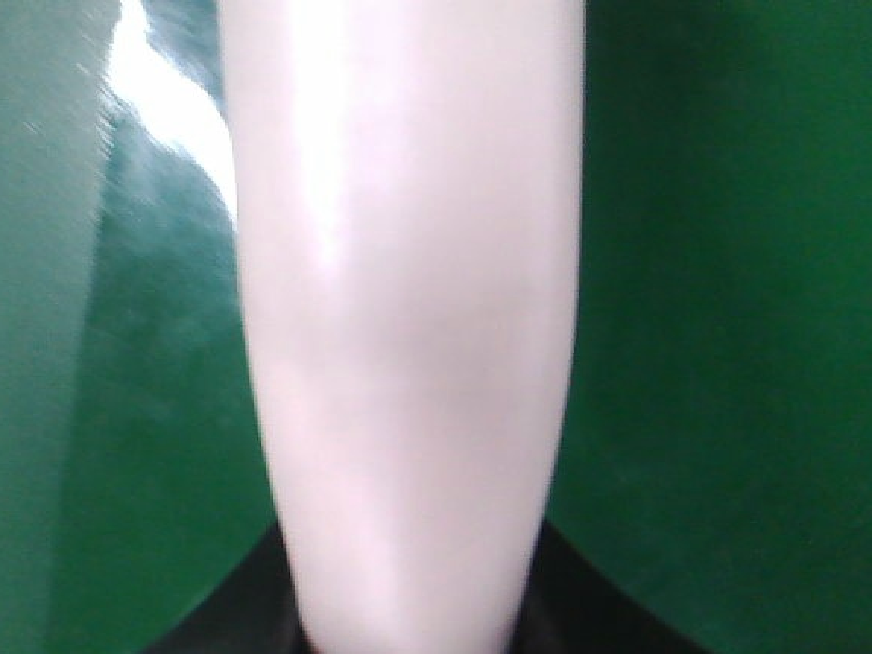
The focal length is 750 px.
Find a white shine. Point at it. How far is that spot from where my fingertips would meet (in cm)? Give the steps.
Where the fingertips would meet: at (399, 527), depth ≈ 12.0 cm
White shine: at (163, 92), depth ≈ 24.7 cm
Ahead = object depth − fingertip depth = 24.7 − 12.0 = 12.7 cm
Right of the fingertips ≈ -7.7 cm
Down from the fingertips ≈ -11.1 cm
Straight-line distance = √(ahead² + right² + down²) = √(12.7² + (-7.7)² + (-11.1)²) = 18.5 cm
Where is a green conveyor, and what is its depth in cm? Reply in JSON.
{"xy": [717, 304], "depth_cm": 23.4}
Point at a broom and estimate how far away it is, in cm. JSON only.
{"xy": [406, 336], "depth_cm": 7.7}
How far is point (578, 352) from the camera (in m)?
0.234
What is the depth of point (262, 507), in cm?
25.9
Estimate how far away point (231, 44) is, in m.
0.081
